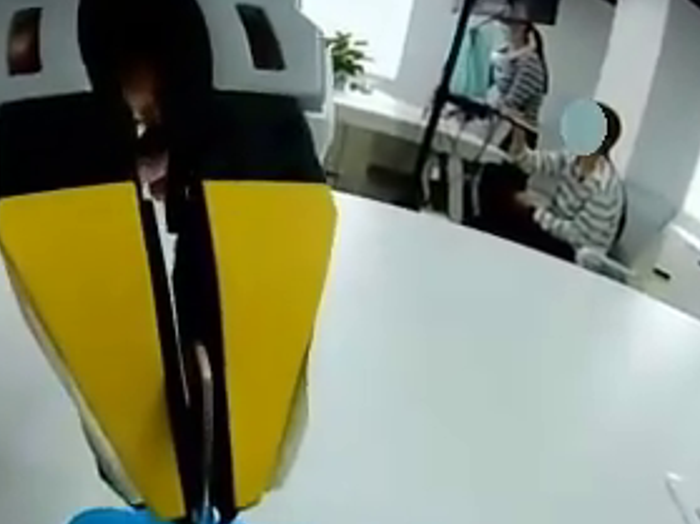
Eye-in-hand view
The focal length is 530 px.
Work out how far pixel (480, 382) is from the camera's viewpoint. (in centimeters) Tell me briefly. It's about 35.2 cm away.
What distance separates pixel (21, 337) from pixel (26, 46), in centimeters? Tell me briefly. Just about 22.1 cm.
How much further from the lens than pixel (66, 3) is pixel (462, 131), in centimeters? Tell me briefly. Around 202.2 cm, I think.
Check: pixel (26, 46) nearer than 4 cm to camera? no
